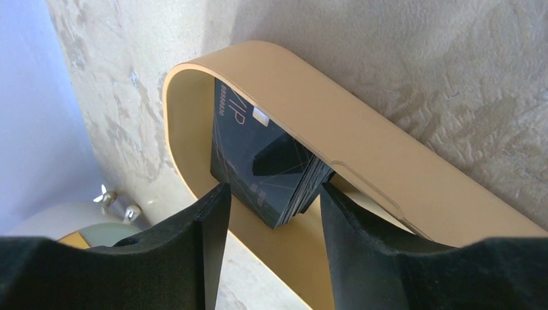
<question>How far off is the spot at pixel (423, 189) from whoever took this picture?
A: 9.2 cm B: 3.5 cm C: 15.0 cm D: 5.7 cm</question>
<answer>A</answer>
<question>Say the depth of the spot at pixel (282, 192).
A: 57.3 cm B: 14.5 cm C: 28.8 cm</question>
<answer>B</answer>
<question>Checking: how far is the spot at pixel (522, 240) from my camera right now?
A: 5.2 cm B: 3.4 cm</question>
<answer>B</answer>
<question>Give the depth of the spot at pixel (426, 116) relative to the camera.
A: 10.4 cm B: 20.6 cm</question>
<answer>A</answer>
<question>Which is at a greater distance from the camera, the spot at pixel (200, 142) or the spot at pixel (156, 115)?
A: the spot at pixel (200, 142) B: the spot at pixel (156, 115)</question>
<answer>B</answer>
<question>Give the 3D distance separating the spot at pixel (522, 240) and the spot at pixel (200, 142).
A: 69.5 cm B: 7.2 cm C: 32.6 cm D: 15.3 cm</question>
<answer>D</answer>
